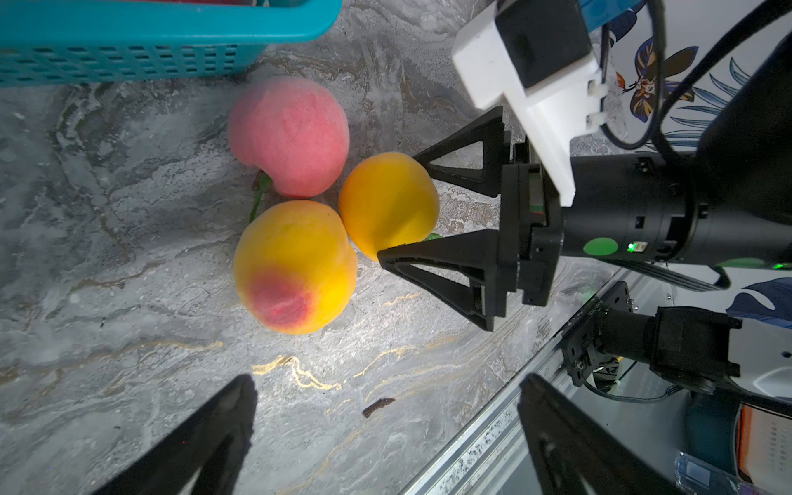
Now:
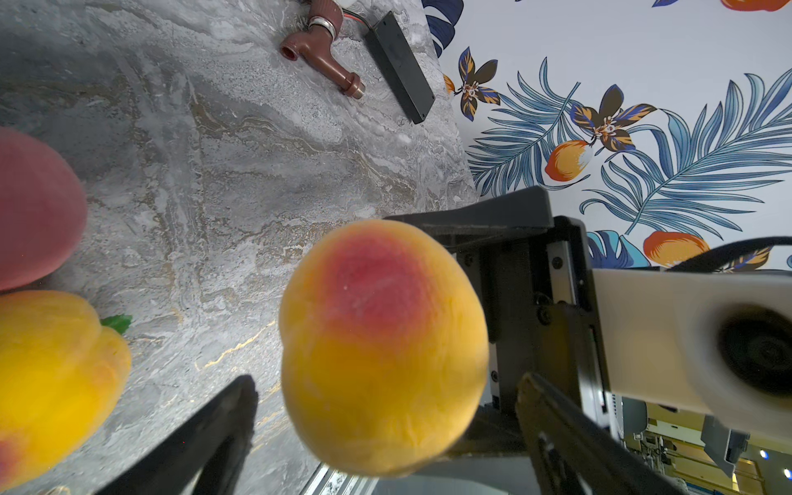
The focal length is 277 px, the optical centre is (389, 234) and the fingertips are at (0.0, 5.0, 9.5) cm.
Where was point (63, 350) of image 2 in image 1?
[338, 244]
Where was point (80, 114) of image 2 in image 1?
[338, 85]
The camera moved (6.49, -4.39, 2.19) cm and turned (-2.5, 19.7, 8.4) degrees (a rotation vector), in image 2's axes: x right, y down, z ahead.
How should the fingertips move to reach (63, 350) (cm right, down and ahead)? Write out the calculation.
Match in image 1: (338, 244)
Lens distortion: small
Without the rotation = (338, 244) rotated by (2.5, -19.7, -8.4) degrees = (230, 248)
Shift in x = 230 − 63 = 167 px
Pixels from centre = 230 − 389 = -159 px
Depth = (focal length × move right − pixels from centre × move ahead) ÷ shift = (277 × 6.49 − (-159) × 2.19) ÷ 167 = (1797.73 − (-348.21)) ÷ 167 = 2145.94 ÷ 167 = 12.8 cm
Right of the camera ≈ -15.1 cm
Down from the camera ≈ 5.1 cm
From the fingertips = (right, down, depth) − fingertips = (-15.1, 5.1, 12.8) − (0.0, 5.0, 9.5) = (-15.1, 0.1, 3.3) cm
Between the fingers? no
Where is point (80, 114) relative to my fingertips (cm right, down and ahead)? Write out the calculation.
Match in image 1: (338, 85)
Lens distortion: small
Without the rotation = (338, 85) rotated by (2.5, -19.7, -8.4) degrees = (197, 63)
Shift in x = 197 − 80 = 117 px
Pixels from centre = 197 − 389 = -192 px
Depth = (focal length × move right − pixels from centre × move ahead) ÷ shift = (277 × 6.49 − (-192) × 2.19) ÷ 117 = (1797.73 − (-420.48)) ÷ 117 = 2218.21 ÷ 117 = 19.0 cm
Right of the camera ≈ -21.3 cm
Down from the camera ≈ -7.7 cm
From the fingertips = (right, down, depth) − fingertips = (-21.3, -7.7, 19.0) − (0.0, 5.0, 9.5) = (-21.3, -12.7, 9.5) cm
Between the fingers? no
